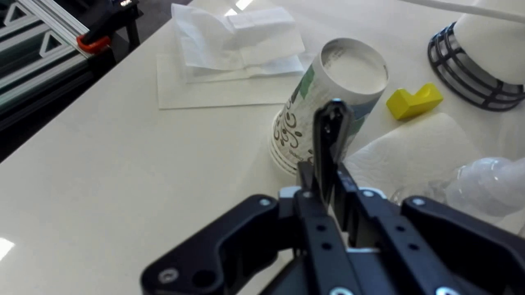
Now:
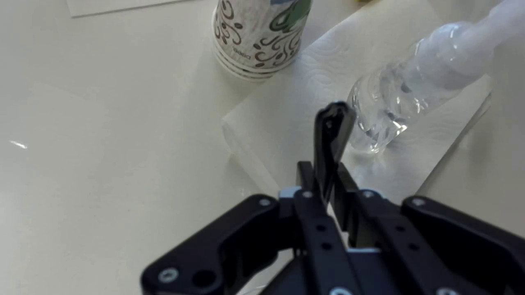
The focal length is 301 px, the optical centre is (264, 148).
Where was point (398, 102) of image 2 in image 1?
hidden
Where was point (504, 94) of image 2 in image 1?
out of view
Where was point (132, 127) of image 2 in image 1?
[190, 207]
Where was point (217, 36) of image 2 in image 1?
[276, 138]
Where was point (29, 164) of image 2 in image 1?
[97, 228]
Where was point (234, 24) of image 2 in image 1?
[295, 132]
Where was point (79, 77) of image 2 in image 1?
[155, 157]
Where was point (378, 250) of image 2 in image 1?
on the gripper
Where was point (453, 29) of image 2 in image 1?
[493, 163]
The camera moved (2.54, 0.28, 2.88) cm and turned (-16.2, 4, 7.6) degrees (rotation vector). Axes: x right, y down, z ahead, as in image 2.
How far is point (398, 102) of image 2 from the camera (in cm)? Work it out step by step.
Same point in image 1: hidden, so can't triangulate
Estimated depth ≈ 24.2 cm
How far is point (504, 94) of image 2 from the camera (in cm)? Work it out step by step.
Same point in image 1: out of view, so can't triangulate
Estimated depth ≈ 36.8 cm
